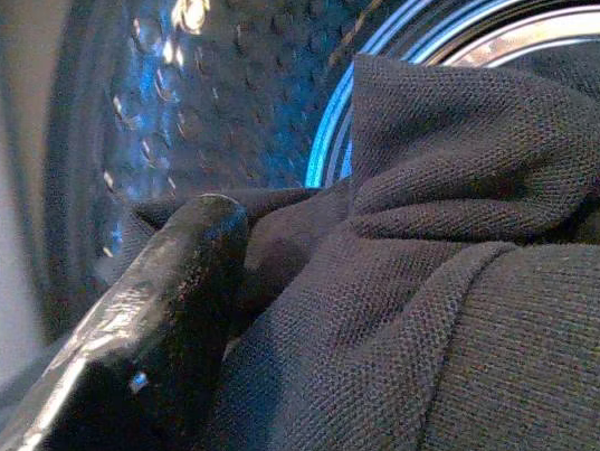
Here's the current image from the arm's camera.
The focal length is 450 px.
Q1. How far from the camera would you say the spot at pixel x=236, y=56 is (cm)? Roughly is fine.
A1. 40cm

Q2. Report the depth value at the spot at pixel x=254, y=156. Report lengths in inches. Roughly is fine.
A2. 19in

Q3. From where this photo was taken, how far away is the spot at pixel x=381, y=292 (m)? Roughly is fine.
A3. 0.07m

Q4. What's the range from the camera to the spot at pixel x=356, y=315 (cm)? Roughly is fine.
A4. 7cm

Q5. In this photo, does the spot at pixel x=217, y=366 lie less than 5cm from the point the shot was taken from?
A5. no

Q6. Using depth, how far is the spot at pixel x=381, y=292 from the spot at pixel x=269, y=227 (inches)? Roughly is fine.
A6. 2in

